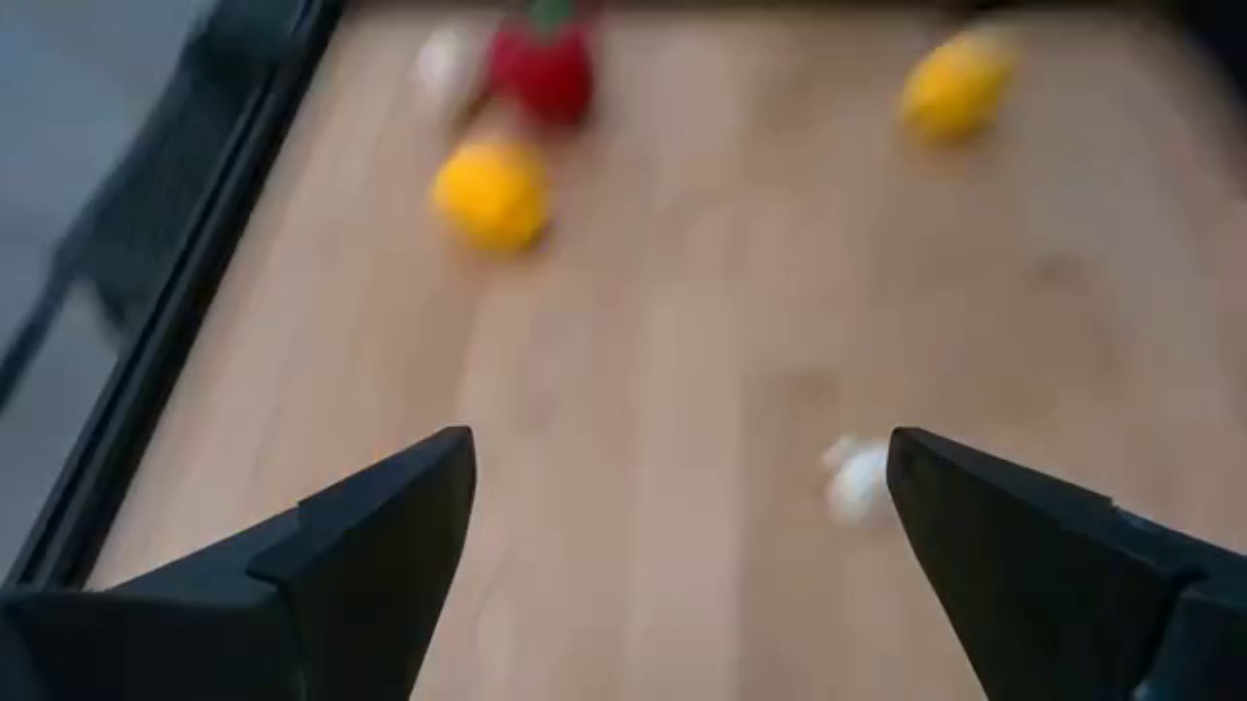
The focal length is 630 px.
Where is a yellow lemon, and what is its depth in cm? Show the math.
Position in the image: (488, 185)
Edges: (433, 196), (544, 196)
Span in pixels = 544 − 433 = 111 px
Real span ≈ 6.0 cm
Depth = focal length × real span ÷ span in pixels = 630 × 6.0 ÷ 111 = 34.1 cm
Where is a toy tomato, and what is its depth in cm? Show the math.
Position in the image: (538, 71)
Edges: (488, 63), (591, 63)
Span in pixels = 591 − 488 = 103 px
Real span ≈ 6.0 cm
Depth = focal length × real span ÷ span in pixels = 630 × 6.0 ÷ 103 = 36.7 cm
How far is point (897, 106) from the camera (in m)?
0.393
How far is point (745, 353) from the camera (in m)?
0.323
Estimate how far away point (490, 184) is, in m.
0.329
